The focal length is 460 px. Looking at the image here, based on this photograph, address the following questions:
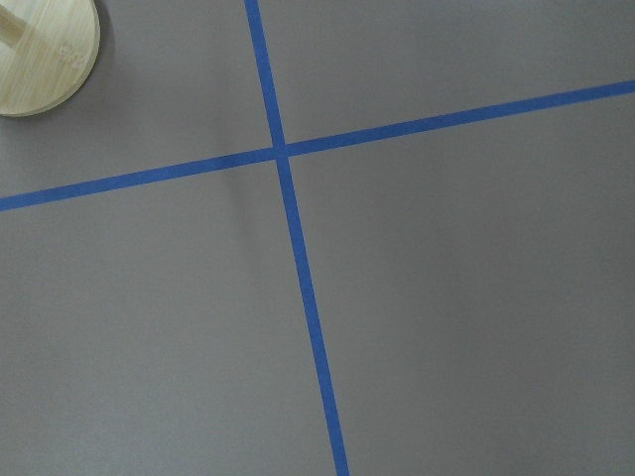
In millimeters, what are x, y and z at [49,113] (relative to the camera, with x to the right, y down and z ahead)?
(-209, -99, 357)

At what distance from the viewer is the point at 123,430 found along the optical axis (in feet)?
1.20

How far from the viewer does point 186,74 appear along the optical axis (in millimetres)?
360

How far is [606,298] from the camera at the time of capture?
0.37m

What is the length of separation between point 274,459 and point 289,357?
0.272 feet

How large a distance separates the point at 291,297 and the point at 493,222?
17.2cm

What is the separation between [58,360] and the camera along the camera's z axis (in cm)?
36.2

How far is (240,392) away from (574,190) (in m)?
0.31

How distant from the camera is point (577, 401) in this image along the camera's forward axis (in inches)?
14.74

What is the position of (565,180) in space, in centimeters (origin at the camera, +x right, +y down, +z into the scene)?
(19.8, -4.8, 37.0)

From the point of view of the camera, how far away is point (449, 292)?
370 mm

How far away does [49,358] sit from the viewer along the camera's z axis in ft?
1.19

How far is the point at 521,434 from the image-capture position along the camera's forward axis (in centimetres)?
37.4

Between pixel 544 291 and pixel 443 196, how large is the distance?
11.2 cm

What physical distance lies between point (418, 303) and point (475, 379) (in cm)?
7.7

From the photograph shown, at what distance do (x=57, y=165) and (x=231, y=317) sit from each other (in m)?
0.18

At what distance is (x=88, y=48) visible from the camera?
345mm

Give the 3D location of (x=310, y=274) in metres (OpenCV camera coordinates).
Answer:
(-0.006, 0.027, 0.366)
